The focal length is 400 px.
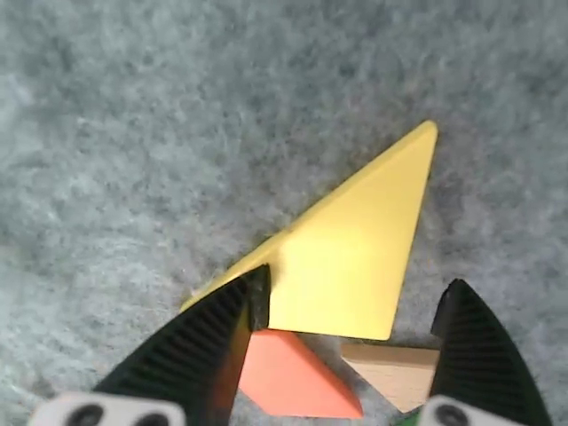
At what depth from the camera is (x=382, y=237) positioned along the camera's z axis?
10.9cm

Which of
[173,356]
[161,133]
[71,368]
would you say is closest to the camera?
[173,356]

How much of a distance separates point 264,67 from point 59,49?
5.1cm

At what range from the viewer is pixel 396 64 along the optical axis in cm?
9.6

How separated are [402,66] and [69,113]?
8.5 cm

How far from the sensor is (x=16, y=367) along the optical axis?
0.150 metres

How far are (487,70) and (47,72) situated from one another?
0.108 metres

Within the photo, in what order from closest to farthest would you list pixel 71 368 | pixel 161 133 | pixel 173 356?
pixel 173 356 → pixel 161 133 → pixel 71 368

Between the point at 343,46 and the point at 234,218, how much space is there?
2.14 inches

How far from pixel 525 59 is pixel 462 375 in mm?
73

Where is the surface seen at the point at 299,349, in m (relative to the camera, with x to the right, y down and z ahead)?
(0.007, 0.047, 0.133)

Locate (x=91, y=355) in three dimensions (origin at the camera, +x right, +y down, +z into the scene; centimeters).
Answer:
(-6.7, 5.3, 14.5)

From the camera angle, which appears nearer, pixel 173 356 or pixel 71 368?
pixel 173 356

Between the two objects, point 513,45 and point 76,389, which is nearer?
point 513,45

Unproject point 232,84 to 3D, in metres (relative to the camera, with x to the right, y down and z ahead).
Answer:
(-0.011, -0.031, 0.100)

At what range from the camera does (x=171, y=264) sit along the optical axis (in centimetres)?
12.6

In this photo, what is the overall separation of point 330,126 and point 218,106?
0.095 ft

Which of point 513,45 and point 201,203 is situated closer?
point 513,45

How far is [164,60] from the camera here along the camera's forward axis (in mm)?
99

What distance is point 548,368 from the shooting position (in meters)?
0.136

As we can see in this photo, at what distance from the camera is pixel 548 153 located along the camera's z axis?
103 millimetres

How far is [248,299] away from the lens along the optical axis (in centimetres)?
10.8

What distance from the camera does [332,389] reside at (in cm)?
13.9
